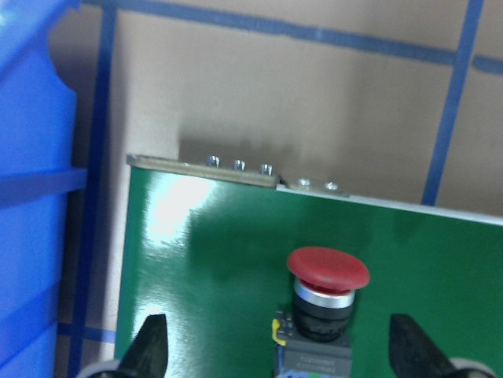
### Right or left: which way to slide the gripper toward the red button near (328, 271)?
right

### If the hand keeps moving straight where it points, how far until the fingertips are level with the red button near (328, 271)? In mm, please. Number only.
24

### I'd like to know the vertical offset, gripper frame, from my fingers' line to the red button near (328, 271). In mm, please.
up 15

